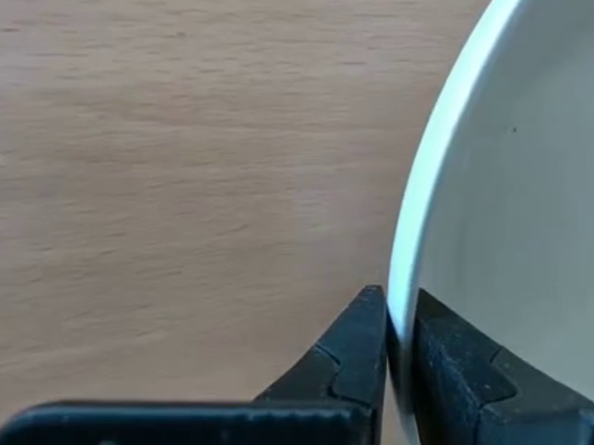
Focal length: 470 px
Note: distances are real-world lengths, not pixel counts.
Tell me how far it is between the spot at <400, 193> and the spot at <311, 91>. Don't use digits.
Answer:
thirty-five millimetres
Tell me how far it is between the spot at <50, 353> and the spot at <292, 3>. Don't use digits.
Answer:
ninety-one millimetres
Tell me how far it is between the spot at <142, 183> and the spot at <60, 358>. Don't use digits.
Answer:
forty millimetres
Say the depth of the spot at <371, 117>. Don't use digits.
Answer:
one hundred sixteen millimetres
